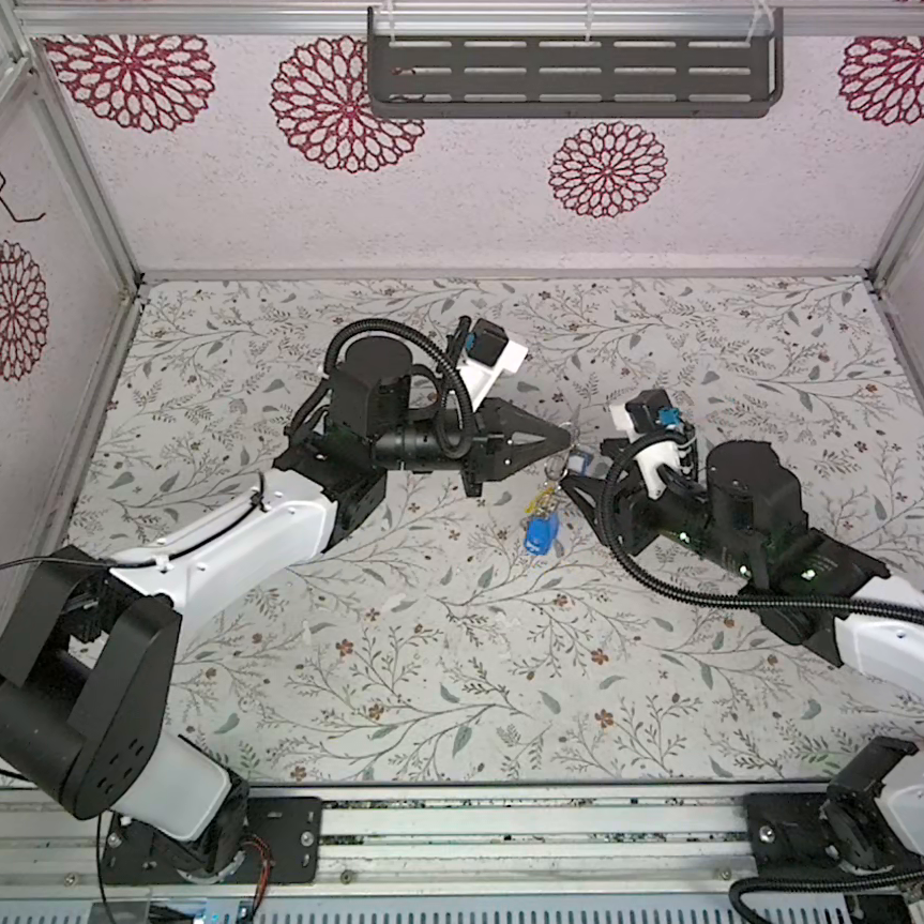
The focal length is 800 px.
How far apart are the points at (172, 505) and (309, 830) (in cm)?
41.2
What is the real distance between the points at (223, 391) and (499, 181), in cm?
49.3
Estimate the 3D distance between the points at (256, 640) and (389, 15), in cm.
72.7
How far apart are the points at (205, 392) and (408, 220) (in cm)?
38.6
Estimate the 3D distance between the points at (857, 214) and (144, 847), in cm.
120.6
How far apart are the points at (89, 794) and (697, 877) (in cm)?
58.8
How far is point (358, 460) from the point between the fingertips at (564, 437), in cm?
20.1
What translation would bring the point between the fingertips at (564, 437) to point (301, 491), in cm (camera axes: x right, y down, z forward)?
-21.8, 2.7, -13.7
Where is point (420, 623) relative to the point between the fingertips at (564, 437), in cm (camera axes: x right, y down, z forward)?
-14.5, 22.5, 14.5
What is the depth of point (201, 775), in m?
0.617
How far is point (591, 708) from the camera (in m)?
0.835
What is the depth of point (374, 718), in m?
0.832
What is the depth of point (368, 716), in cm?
83.3
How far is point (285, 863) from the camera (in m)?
0.742
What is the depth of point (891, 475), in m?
1.021
